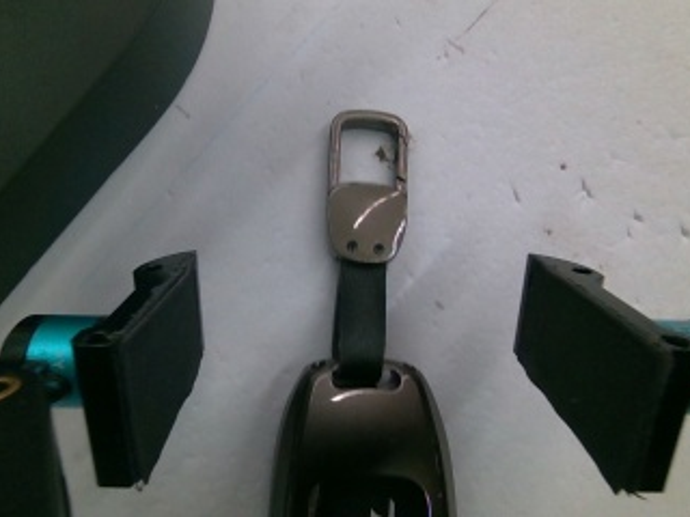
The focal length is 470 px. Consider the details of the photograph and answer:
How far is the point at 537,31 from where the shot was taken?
0.478 feet

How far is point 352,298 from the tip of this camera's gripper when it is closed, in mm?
3

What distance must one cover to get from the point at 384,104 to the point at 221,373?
88 mm

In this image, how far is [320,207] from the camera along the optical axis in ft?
0.42

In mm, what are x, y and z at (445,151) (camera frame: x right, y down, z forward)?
(28, -30, 136)

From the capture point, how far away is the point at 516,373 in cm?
12.8

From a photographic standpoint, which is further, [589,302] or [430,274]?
[430,274]

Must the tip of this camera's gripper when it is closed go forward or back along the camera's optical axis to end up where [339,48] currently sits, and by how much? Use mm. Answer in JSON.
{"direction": "forward", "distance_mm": 24}

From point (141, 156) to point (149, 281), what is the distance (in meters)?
0.06

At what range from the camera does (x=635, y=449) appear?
6.9 cm

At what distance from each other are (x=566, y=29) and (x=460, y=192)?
0.210ft

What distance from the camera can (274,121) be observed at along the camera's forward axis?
0.432ft

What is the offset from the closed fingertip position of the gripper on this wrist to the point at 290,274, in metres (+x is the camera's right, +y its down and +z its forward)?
(-0.017, -0.003, 0.011)

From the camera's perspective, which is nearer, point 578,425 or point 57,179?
point 578,425

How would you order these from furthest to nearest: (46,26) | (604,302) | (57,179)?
(46,26) > (57,179) > (604,302)

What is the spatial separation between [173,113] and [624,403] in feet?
0.40

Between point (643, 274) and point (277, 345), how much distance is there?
0.342 ft

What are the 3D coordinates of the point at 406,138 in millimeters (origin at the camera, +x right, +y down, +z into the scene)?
(16, -32, 128)

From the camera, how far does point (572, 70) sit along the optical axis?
0.14 m

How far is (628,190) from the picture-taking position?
0.459 ft

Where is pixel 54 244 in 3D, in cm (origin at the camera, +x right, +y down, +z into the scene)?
(-7.7, -0.4, 11.9)

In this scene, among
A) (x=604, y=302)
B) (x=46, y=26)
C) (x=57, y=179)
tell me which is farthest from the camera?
(x=46, y=26)

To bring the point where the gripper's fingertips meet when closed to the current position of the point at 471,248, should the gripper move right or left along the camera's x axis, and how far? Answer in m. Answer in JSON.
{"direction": "right", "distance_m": 0.032}

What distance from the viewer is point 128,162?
12.5 centimetres

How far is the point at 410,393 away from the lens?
0.11 m
